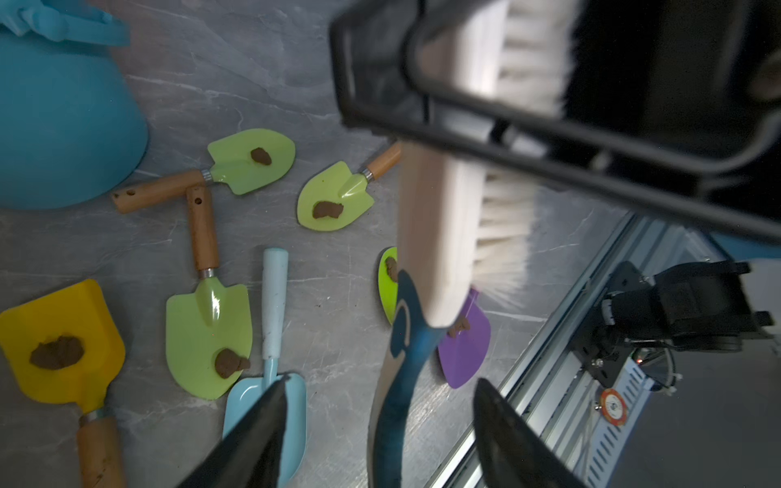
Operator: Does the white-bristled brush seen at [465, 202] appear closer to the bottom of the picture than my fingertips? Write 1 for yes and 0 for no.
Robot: 0.
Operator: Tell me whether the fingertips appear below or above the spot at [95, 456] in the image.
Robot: The fingertips appear above the spot at [95, 456] in the image.
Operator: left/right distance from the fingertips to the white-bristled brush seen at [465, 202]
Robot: About 1.7 cm right.
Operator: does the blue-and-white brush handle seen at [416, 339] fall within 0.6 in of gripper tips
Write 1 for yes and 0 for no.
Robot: 0
